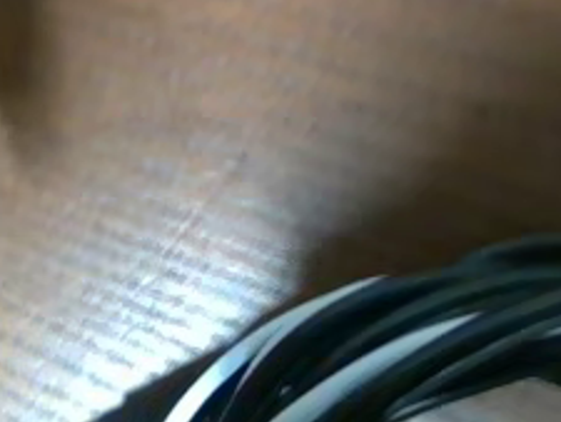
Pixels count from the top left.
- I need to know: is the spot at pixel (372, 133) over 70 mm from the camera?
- yes
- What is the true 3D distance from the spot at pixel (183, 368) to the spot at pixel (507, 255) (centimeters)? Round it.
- 6 cm
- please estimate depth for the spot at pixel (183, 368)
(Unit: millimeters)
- 138 mm
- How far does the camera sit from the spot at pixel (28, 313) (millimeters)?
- 144 mm
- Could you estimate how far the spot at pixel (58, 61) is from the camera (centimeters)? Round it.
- 14 cm
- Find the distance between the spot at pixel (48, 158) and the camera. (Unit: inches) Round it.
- 6 in
